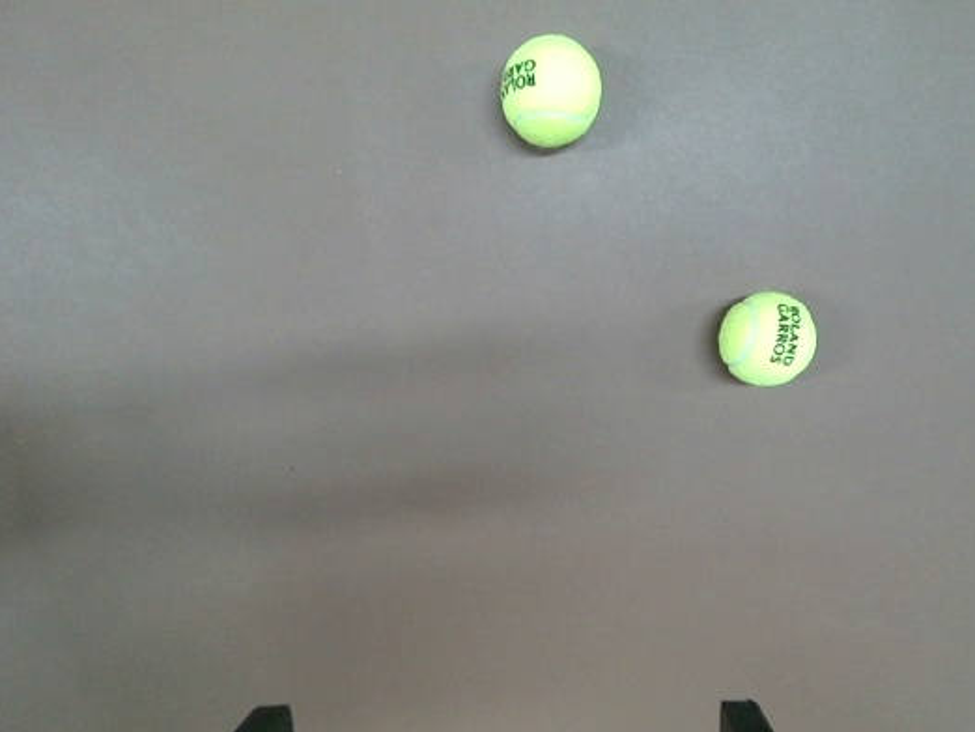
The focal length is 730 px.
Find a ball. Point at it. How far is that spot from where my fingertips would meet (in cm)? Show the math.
Where the fingertips would meet: pixel (508, 714), depth ≈ 16.4 cm
Ball: pixel (553, 75), depth ≈ 45.7 cm
Ahead = object depth - fingertip depth = 45.7 - 16.4 = 29.3 cm
Right of the fingertips ≈ 1.0 cm
Down from the fingertips ≈ -29.9 cm
Straight-line distance = √(ahead² + right² + down²) = √(29.3² + 1.0² + (-29.9)²) = 41.9 cm
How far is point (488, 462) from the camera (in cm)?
59.5
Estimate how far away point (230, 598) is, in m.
0.631
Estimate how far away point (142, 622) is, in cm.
63.7
